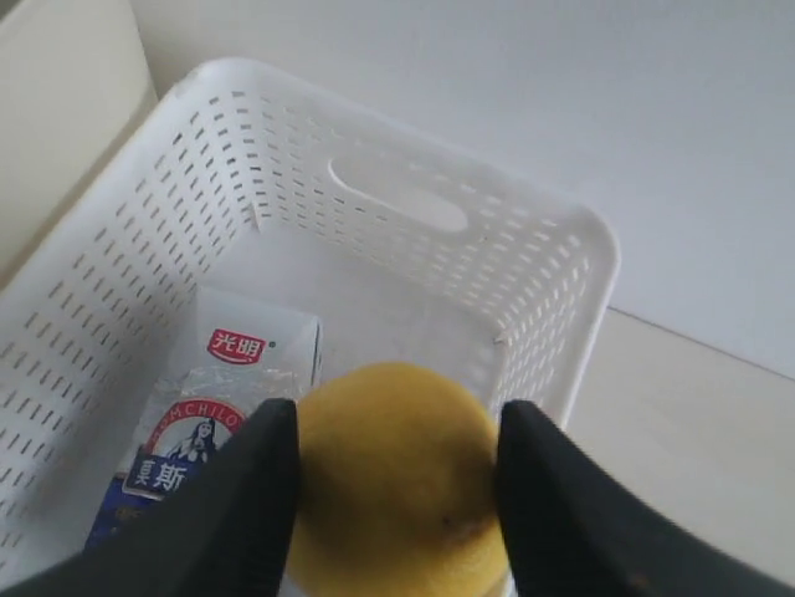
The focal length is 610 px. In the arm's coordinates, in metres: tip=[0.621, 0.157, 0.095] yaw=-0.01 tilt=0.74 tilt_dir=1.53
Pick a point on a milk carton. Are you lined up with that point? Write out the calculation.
Milk carton: pixel (205, 424)
Where the gripper would land if it went straight down: (381, 480)
Offset right in the picture ~ -0.055 m
Offset up in the picture ~ 0.012 m
Picture right, in the arm's axes = (cos(yaw), sin(yaw)) = (cos(-0.01), sin(-0.01)) = (1.000, -0.010)
Picture up, in the arm's axes = (-sin(yaw), cos(yaw)) = (0.010, 1.000)
Move = offset right * picture right + offset up * picture up = -0.055 * (1.000, -0.010) + 0.012 * (0.010, 1.000) = (-0.055, 0.013) m
Goal = tip + move = (0.621, 0.157) + (-0.055, 0.013) = (0.566, 0.170) m
Distance to move = sqrt((-0.055)**2 + 0.013**2) = 0.057 m
Lined up (within 0.02 m)? 0.057 >= 0.02, so no
